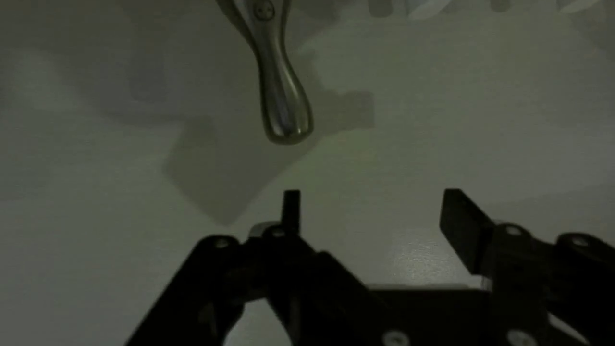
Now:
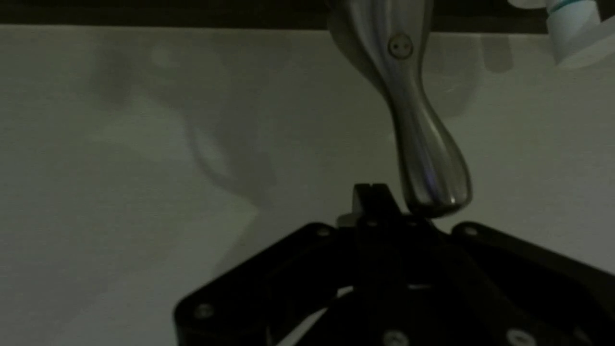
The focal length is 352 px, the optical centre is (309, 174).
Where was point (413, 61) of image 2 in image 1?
[276, 22]
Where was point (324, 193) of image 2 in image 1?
[233, 130]
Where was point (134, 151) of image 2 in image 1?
[48, 100]
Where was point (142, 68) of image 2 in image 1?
[41, 18]
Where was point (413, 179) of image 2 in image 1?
[272, 117]
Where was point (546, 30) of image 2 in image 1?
out of view
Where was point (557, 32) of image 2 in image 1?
out of view
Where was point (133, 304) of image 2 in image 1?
[71, 235]
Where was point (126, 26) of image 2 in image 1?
out of view
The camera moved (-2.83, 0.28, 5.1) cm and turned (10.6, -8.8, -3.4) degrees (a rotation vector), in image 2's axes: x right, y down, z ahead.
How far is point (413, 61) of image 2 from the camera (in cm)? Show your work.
Same point in image 1: (276, 22)
Lens distortion: small
Corrected for the turn = (276, 22) rotated by (-10.6, 8.8, 3.4) degrees = (337, 94)
Shift in x = 337 − 413 = -76 px
Pixels from centre = 337 − 309 = 28 px
Depth = (focal length × move right − pixels from centre × move ahead) ÷ shift = (352 × (-2.83) − 28 × 5.1) ÷ (-76) = (-996.16 − 142.8) ÷ (-76) = -1138.96 ÷ (-76) = 15.0 cm
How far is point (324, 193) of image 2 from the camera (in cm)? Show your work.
Same point in image 1: (233, 130)
Lens distortion: small
Corrected for the turn = (233, 130) rotated by (-10.6, 8.8, 3.4) degrees = (289, 193)
Shift in x = 289 − 324 = -35 px
Pixels from centre = 289 − 309 = -20 px
Depth = (focal length × move right − pixels from centre × move ahead) ÷ shift = (352 × (-2.83) − (-20) × 5.1) ÷ (-35) = (-996.16 − (-102)) ÷ (-35) = -894.16 ÷ (-35) = 25.5 cm
